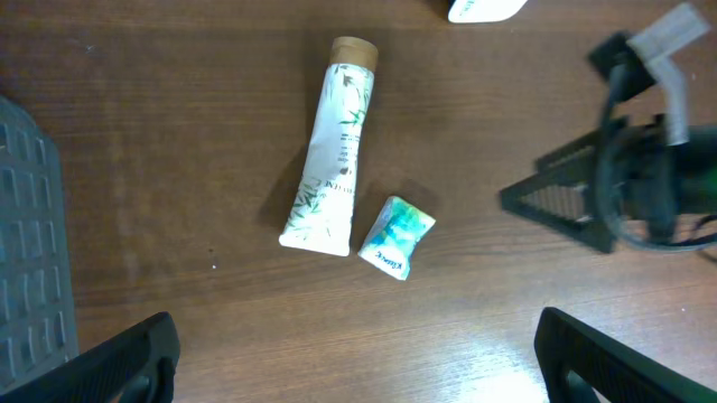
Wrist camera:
Please say whether the white tube @ (317, 231) lies to the right of the robot's hand. Yes or no?
no

Relative to where the hand is now, is the green packet @ (401, 225) left or right?
right

Is the grey ribbed bin @ (38, 331) positioned less than 13 cm from the arm's fingertips? Yes or no?
no

how far forward along the gripper's axis is the white tube @ (317, 231) relative to the finger tips
(Unit: centimeters)
about 23.5 cm

